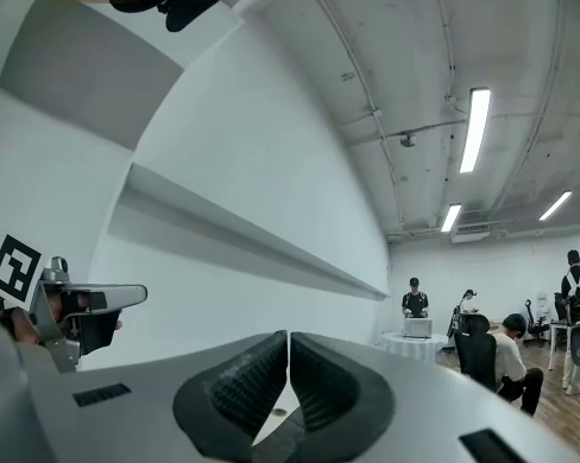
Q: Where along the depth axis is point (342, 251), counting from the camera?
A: It's about 1.41 meters away.
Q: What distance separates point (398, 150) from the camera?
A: The camera is 2.41 meters from point (398, 150).
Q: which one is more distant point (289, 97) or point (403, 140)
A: That's point (403, 140).
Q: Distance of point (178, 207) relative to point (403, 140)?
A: It comes to 2.32 meters.
